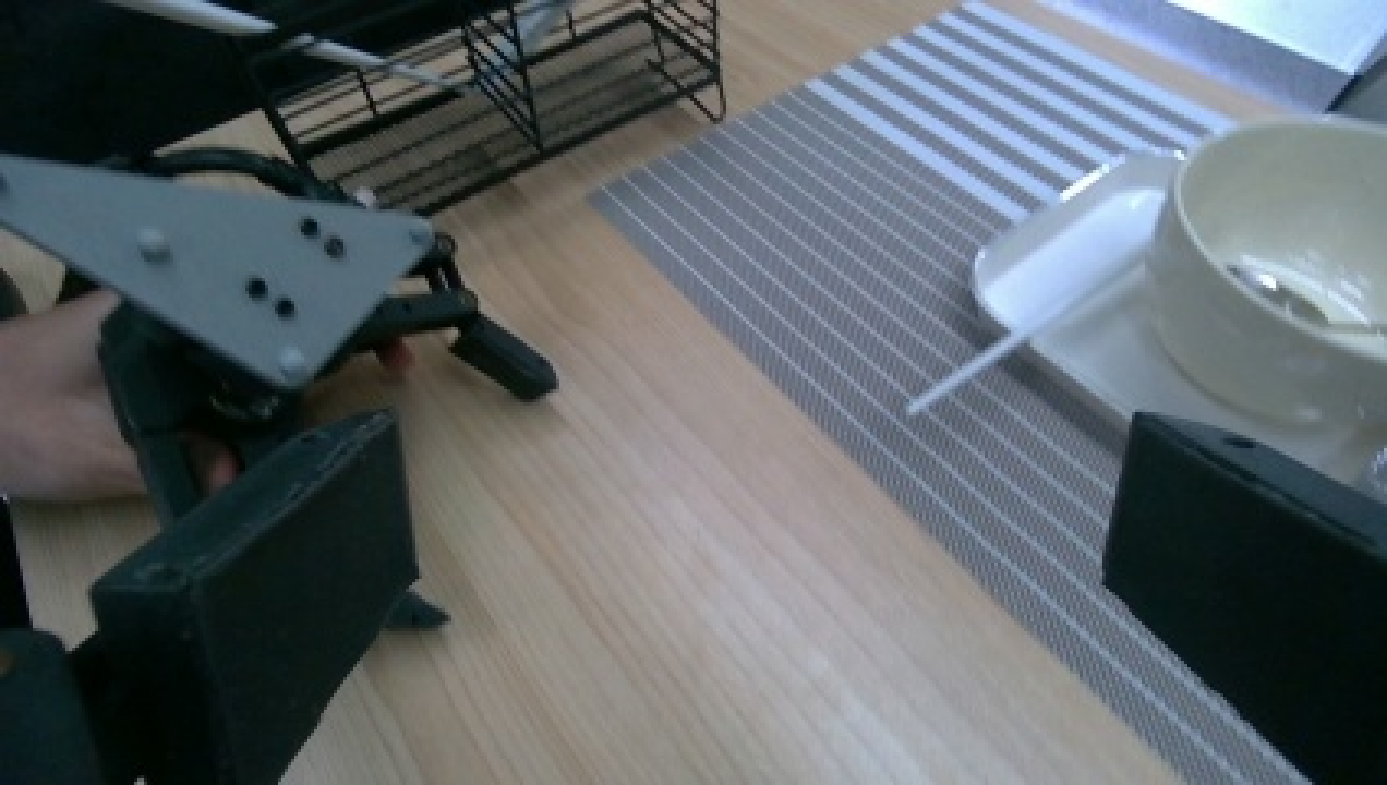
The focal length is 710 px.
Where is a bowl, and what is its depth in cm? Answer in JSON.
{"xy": [1274, 207], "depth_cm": 28.3}
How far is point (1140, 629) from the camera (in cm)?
23.0
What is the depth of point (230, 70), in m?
1.051
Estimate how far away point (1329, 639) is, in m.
0.060
